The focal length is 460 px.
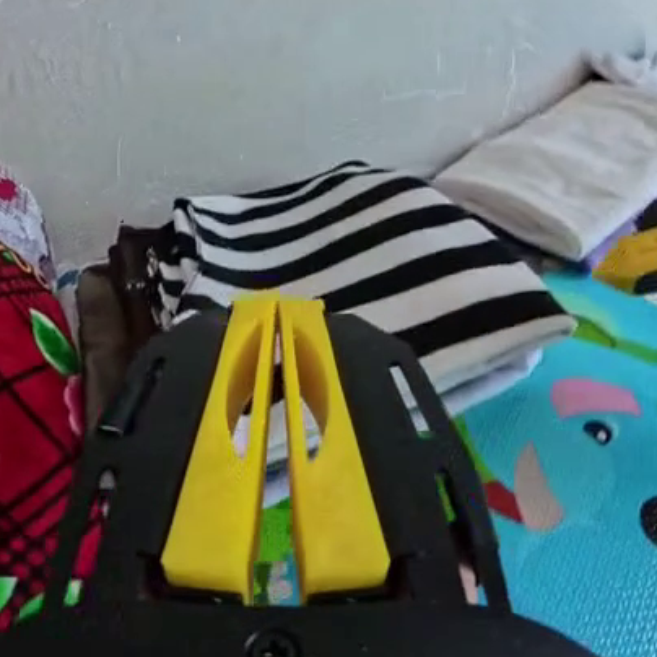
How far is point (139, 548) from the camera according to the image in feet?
0.207

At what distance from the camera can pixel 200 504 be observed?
0.071 meters

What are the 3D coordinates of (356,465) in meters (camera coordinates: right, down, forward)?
(0.005, 0.024, 0.079)

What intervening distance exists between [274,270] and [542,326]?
0.232m

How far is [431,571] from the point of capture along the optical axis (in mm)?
64

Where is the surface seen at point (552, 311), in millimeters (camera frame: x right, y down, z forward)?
(170, -11, 326)

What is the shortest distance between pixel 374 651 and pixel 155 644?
0.089 feet

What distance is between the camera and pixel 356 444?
3.26 inches

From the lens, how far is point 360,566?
6.5 cm

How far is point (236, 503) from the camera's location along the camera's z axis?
0.236 ft

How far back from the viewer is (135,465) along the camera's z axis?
0.243 feet

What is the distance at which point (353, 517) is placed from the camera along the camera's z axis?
7.2 cm

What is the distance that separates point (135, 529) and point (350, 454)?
0.128 feet

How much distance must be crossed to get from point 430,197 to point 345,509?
0.386 meters

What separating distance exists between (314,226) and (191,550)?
401 mm

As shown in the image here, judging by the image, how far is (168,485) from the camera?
0.073m

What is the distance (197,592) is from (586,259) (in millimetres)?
512

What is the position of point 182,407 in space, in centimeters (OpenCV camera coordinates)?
(-2.8, 1.6, 8.5)
